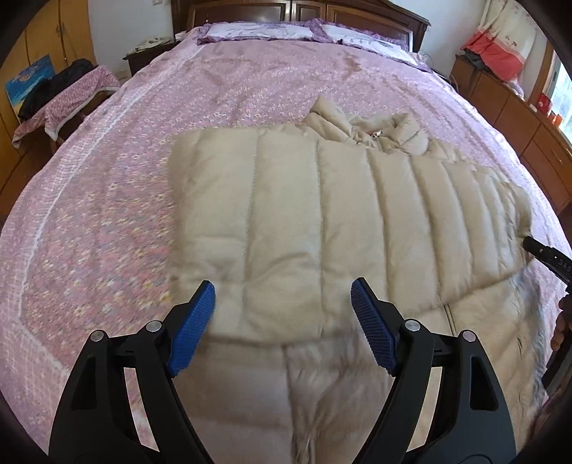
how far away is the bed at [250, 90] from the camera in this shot 35.9 centimetres
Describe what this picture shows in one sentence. A beige padded jacket lies folded on a bed with a pink and white patterned cover, with black gripper jaws with blue tips in the foreground and wooden furniture around the room.
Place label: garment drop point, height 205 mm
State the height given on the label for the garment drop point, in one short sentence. The height given is 205 mm.
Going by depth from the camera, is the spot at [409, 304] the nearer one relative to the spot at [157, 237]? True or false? true
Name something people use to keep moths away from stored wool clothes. Cedar blocks
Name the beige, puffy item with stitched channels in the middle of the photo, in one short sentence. It is a padded jacket.
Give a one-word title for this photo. Laundry
